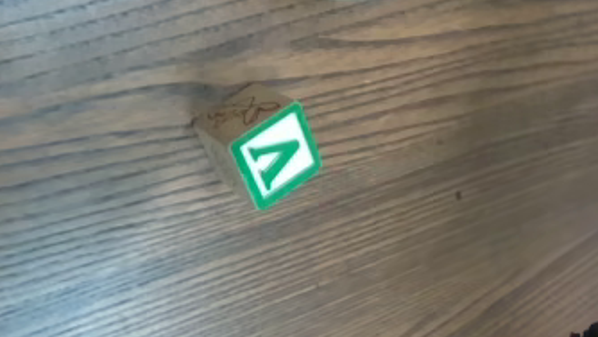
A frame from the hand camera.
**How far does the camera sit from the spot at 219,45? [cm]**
20.7 centimeters

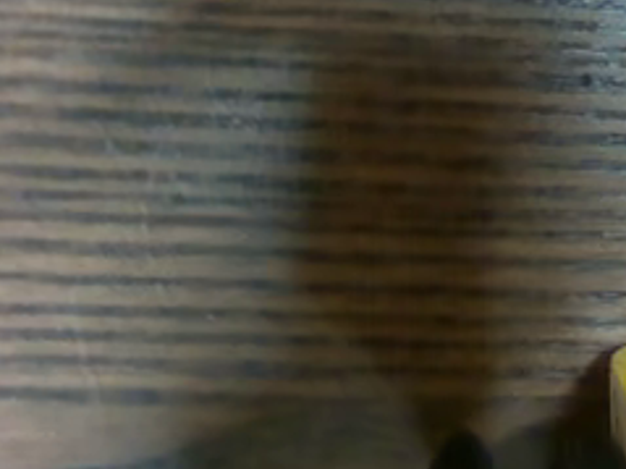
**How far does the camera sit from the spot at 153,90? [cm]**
9.3 centimeters

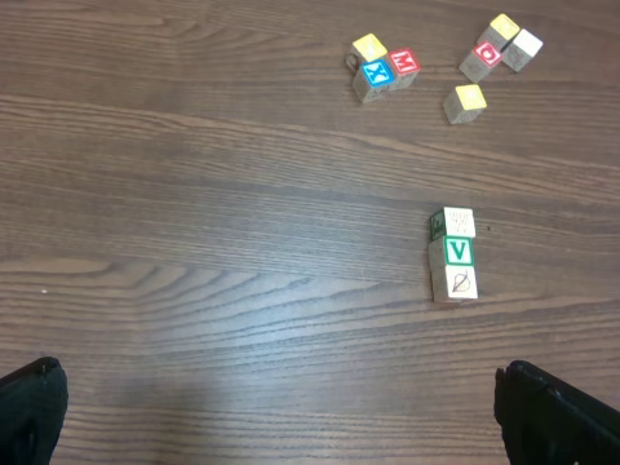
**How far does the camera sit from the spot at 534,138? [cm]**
51.4 centimeters

